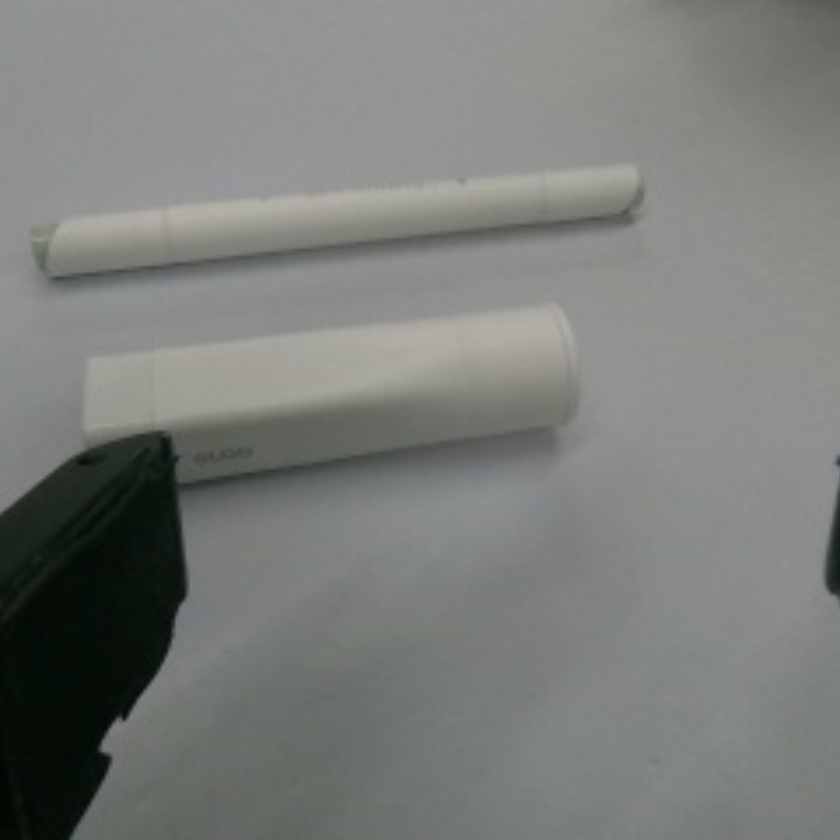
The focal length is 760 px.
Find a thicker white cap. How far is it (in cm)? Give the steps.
Location: (334, 386)
Endpoints: (87, 426), (577, 367)
Apparent span = √((577 - 87)² + (426 - 367)²) = 494 px
True span ≈ 8.6 cm
Depth = focal length × true span / apparent span = 760 × 8.6 / 494 = 13.2 cm
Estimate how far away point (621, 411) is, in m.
0.160
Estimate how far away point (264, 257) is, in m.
0.180
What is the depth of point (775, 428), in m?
0.161
